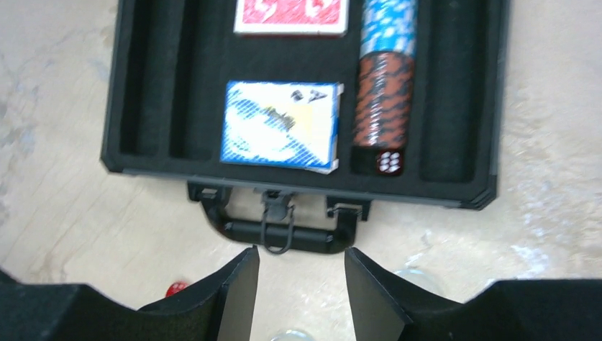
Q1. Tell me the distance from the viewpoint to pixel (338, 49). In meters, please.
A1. ~0.247 m

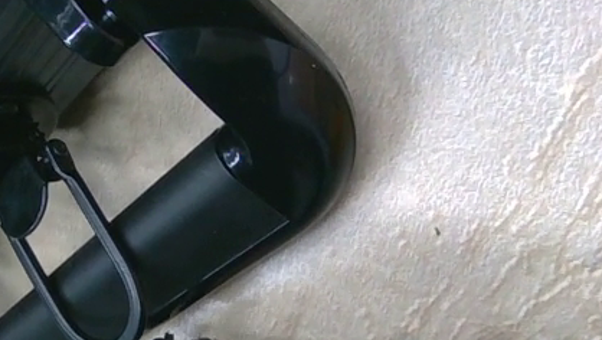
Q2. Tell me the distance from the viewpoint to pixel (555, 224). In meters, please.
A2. ~0.117 m

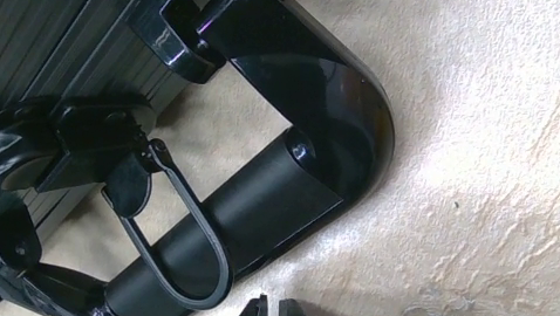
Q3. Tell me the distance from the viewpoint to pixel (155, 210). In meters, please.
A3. ~0.182 m

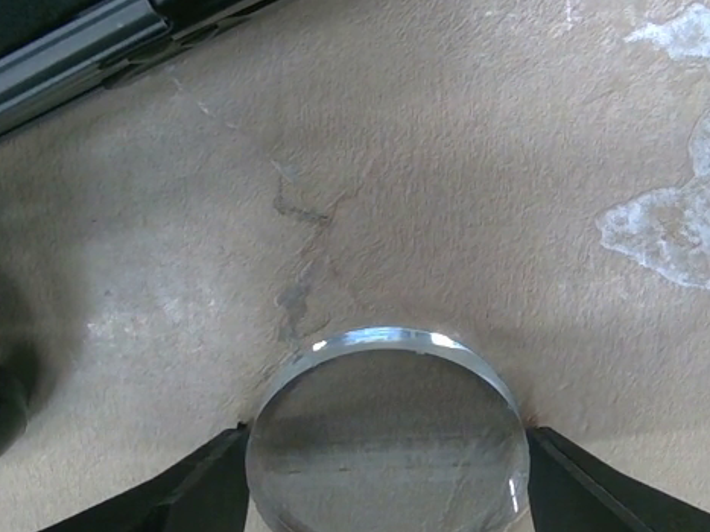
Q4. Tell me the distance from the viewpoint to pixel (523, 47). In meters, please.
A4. ~0.120 m

